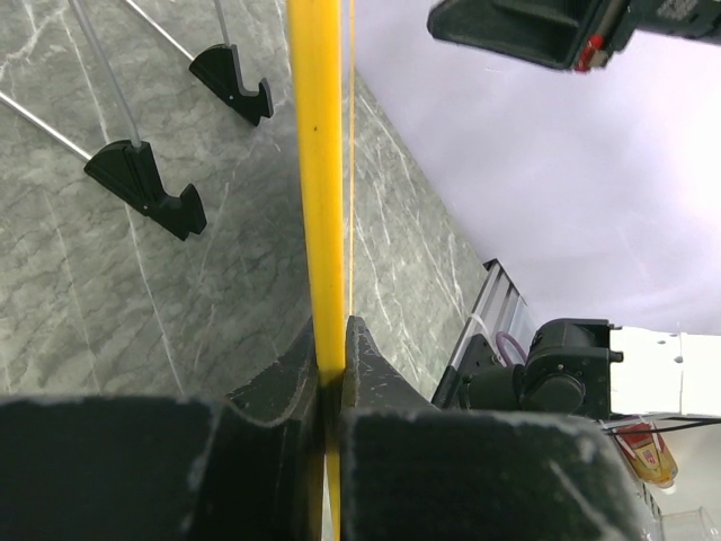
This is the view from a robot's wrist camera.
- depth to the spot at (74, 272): 9 inches.
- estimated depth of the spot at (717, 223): 21 inches.
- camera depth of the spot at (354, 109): 22 inches.
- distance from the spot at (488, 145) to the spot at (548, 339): 12 inches.
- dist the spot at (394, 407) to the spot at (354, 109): 21 inches.
